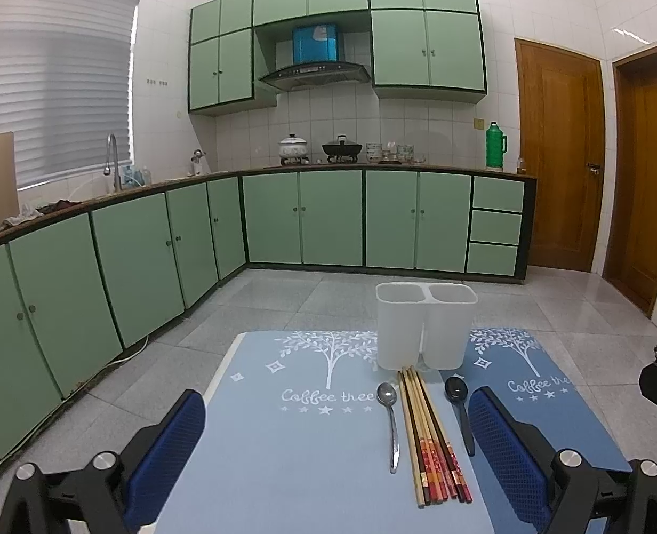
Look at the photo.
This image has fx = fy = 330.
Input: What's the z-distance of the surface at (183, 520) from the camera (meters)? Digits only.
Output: 0.23
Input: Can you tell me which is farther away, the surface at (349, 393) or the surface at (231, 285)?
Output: surface at (231, 285)
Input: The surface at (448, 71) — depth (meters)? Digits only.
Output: 1.82
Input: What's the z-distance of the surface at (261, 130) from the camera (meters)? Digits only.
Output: 2.72
